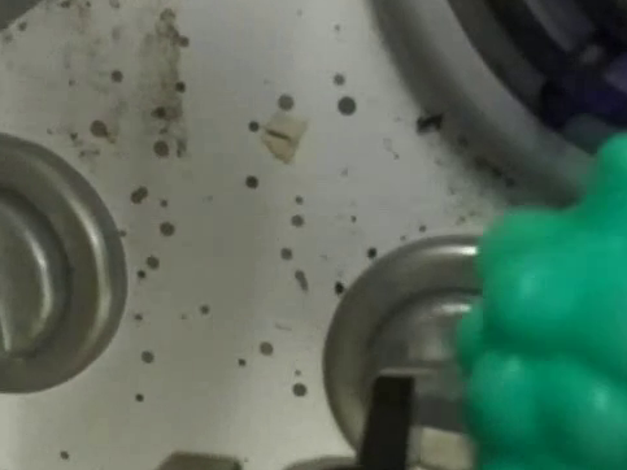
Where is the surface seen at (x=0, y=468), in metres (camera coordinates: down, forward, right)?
(0.052, 0.211, -0.069)

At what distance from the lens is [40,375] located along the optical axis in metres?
0.201

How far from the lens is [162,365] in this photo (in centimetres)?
19.7

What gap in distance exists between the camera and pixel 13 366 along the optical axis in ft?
0.660

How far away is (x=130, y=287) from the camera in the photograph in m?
0.196

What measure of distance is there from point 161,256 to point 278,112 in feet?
0.124

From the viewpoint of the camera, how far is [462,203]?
17.8 cm

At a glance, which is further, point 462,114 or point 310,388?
point 310,388

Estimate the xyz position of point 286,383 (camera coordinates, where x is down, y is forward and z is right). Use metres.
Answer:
(0.030, 0.192, -0.005)

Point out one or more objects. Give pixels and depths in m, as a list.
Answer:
- green grape toy (613, 335): 0.124 m

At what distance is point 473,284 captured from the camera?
174mm

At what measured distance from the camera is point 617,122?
154 mm

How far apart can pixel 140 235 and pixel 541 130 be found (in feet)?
0.268

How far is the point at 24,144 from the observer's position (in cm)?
19.4

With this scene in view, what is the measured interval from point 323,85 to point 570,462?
0.084 metres

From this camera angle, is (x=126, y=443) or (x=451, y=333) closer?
(x=451, y=333)

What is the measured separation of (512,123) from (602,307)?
0.156ft
